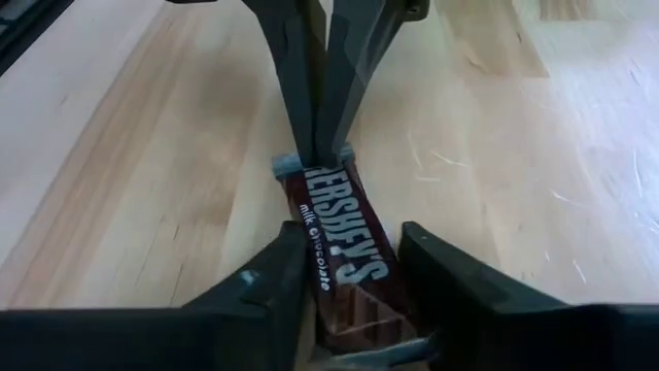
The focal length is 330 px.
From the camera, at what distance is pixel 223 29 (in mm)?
178

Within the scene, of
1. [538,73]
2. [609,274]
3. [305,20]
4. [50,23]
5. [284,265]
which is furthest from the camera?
[50,23]

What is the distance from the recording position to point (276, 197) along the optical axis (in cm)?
11.7

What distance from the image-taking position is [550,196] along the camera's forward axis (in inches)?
4.45

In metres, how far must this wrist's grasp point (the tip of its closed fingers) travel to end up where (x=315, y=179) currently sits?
0.03

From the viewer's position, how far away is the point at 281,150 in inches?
5.07

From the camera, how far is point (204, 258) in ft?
0.35

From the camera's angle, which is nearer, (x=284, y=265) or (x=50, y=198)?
(x=284, y=265)

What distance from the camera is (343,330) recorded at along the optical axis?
8.1 cm

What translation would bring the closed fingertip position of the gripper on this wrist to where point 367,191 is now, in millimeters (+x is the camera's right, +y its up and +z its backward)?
(3, 16, -8)

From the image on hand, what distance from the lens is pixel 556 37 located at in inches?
6.38

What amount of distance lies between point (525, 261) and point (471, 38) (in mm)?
115

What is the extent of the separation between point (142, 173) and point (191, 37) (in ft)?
0.29

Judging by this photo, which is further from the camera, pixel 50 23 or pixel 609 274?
pixel 50 23

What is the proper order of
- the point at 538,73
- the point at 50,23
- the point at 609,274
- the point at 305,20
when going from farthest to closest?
1. the point at 50,23
2. the point at 538,73
3. the point at 305,20
4. the point at 609,274

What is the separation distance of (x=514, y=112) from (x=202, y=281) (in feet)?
0.43

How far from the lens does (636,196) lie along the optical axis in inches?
4.39

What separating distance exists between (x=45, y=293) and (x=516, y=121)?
174 millimetres

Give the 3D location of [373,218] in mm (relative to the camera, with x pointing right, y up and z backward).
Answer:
(14, -11, -102)

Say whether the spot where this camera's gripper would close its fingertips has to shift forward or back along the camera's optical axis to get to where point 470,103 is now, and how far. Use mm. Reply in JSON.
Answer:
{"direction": "forward", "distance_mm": 30}

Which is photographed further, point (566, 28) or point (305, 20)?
point (566, 28)

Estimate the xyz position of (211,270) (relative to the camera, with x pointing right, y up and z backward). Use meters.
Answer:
(-0.036, -0.027, -0.103)

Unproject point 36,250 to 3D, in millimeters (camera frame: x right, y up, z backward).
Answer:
(-96, -23, -110)

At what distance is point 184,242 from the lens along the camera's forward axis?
0.358 ft

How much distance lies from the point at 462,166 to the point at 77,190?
0.464ft

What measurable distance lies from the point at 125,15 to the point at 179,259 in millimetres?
161

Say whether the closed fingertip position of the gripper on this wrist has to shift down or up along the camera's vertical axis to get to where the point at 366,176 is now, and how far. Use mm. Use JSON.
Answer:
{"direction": "up", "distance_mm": 21}
